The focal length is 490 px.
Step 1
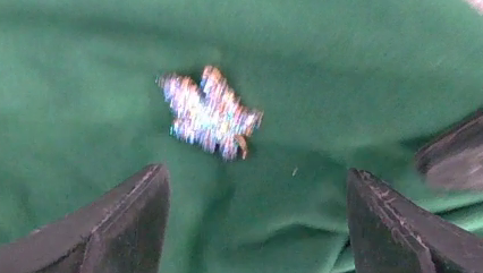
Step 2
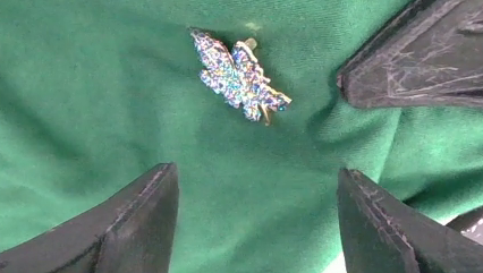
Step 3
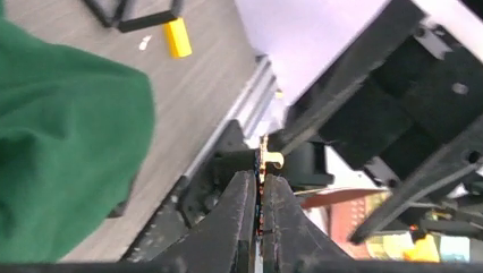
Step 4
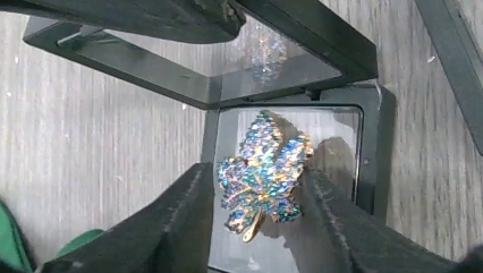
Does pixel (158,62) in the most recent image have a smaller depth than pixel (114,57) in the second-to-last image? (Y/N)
Y.
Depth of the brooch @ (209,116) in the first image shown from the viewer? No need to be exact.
20 cm.
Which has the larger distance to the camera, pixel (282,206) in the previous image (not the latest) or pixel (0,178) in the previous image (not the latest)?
Pixel (0,178) in the previous image (not the latest).
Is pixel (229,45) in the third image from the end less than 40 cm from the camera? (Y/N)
Y.
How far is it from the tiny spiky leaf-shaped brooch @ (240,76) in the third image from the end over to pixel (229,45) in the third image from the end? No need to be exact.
1 cm.
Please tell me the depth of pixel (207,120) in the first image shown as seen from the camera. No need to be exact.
20 cm.
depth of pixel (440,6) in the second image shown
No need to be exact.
11 cm.
